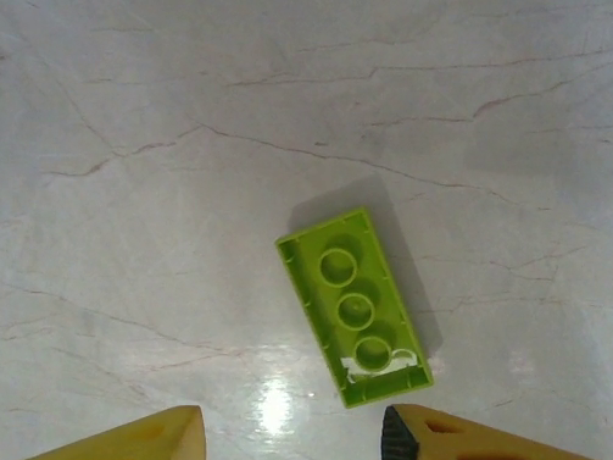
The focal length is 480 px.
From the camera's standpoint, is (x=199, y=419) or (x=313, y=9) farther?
(x=313, y=9)

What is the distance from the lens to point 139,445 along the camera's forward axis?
7.1cm

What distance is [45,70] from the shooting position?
0.174 m

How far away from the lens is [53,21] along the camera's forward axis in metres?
0.170

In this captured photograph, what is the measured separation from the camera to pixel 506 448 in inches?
2.80

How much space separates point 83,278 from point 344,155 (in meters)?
0.114

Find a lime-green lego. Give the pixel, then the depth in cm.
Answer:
[354,306], 16.2 cm

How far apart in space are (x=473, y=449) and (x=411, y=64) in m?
0.119

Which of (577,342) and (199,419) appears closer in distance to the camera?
(199,419)

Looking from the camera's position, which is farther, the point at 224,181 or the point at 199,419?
the point at 224,181

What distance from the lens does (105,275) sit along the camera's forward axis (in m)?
0.186

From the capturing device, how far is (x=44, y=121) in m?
0.178

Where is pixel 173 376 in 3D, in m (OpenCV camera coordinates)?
(-0.054, 0.059, 0.189)

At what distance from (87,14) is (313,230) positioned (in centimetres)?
11.1

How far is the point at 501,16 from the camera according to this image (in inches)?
5.79

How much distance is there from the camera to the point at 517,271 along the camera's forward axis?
0.524 feet

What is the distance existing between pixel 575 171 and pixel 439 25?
0.062m

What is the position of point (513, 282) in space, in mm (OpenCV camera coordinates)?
(69, 18, 161)
